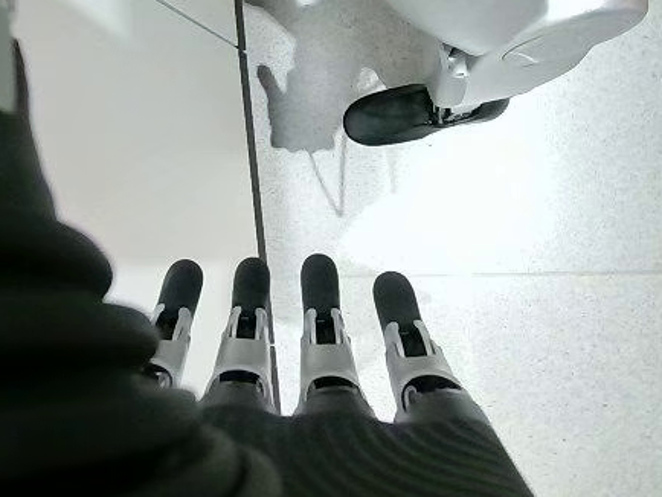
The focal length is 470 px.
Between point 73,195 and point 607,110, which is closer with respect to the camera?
point 73,195

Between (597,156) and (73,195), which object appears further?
(597,156)

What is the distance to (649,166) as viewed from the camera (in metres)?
0.569

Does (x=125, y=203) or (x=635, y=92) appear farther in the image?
(x=635, y=92)

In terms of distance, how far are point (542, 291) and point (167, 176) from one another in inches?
18.12

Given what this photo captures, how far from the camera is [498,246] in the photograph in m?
0.605

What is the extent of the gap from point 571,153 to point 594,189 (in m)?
0.047

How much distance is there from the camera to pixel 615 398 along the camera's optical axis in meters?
0.633

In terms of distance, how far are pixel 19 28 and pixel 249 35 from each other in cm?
40.7

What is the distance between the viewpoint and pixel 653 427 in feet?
2.086

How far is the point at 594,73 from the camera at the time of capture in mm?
551

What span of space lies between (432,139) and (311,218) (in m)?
0.176

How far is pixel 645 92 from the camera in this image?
0.551 meters

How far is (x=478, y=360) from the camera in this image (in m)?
0.640

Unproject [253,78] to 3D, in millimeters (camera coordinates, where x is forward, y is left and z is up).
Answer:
(585, 98, 219)

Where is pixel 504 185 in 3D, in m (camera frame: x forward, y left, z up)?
(0.587, -0.197, 0.077)

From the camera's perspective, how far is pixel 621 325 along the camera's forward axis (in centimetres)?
61.3

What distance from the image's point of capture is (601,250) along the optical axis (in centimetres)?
59.5

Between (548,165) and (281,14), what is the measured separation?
14.12 inches

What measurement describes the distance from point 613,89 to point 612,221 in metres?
0.145

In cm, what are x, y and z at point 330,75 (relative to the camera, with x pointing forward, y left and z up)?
(57.5, 0.0, 21.5)
